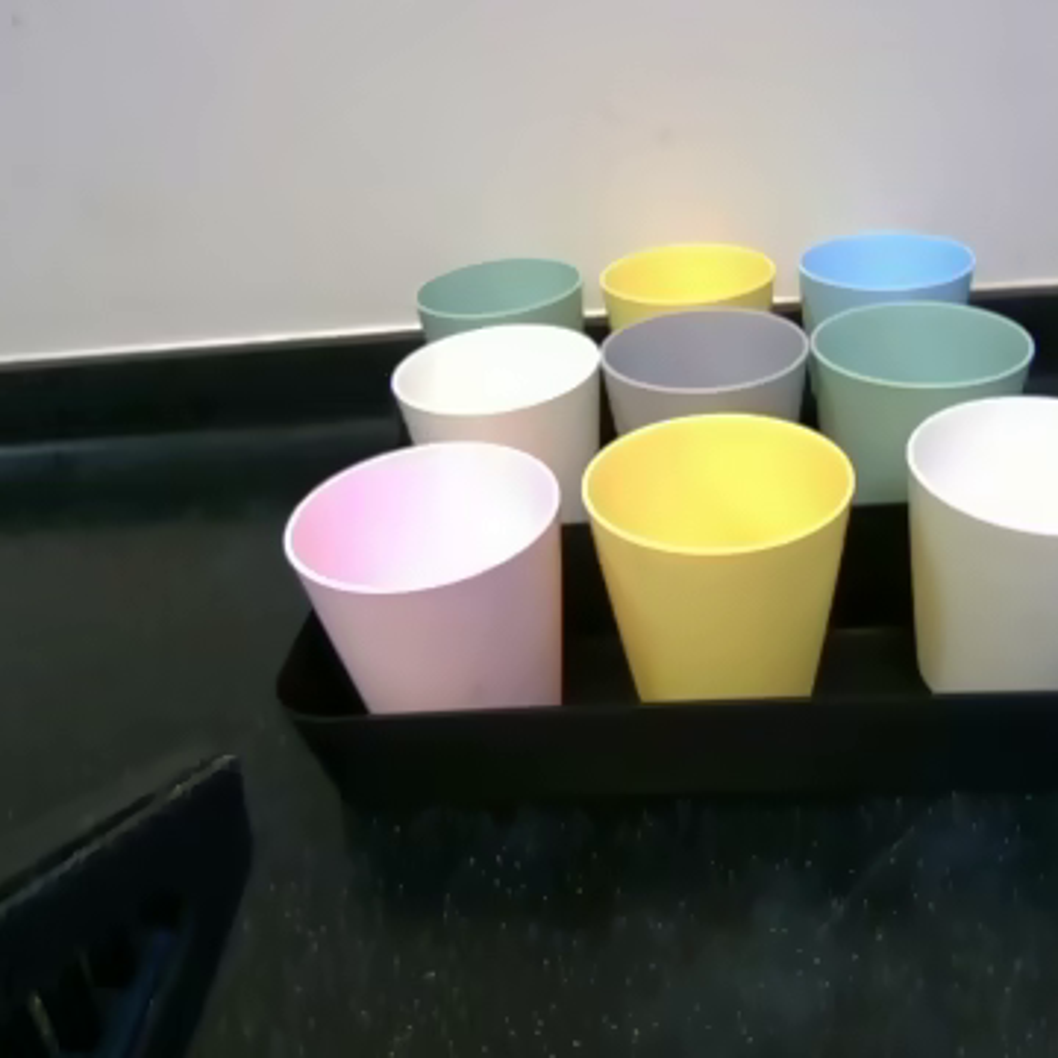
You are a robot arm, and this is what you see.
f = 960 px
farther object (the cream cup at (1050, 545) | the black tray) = black tray
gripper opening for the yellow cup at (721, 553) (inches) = 2.5
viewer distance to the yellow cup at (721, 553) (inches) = 9.2
